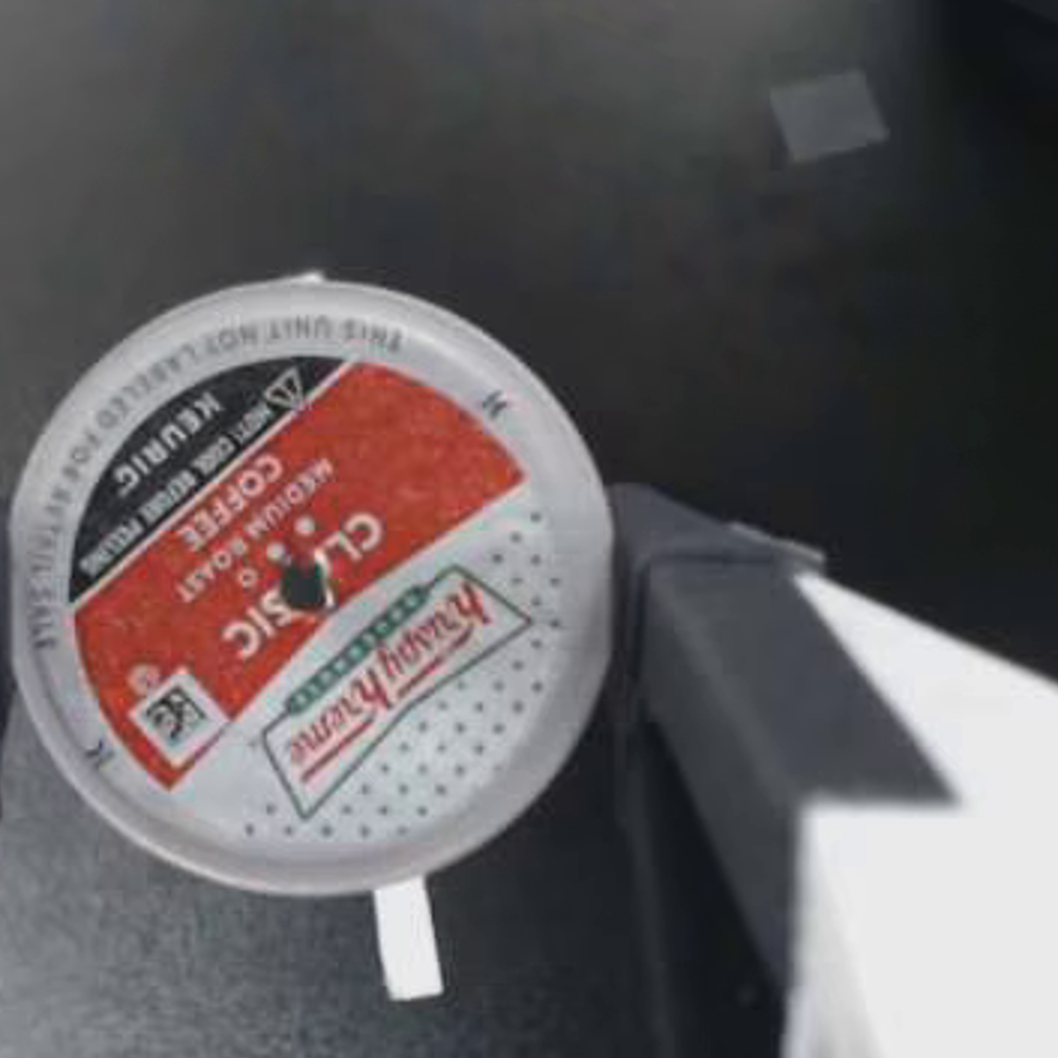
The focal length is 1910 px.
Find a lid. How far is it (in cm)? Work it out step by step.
Position in the image: (313, 517)
Opposite edges: (311, 280), (311, 891)
Size in the image = 891 - 280 = 611 px
Physical size ≈ 3.9 cm
Depth = focal length * physical size / size in the image = 1910 * 3.9 / 611 = 12.2 cm
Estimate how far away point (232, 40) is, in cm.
41.8
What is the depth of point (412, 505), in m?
0.121
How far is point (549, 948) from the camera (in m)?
0.309
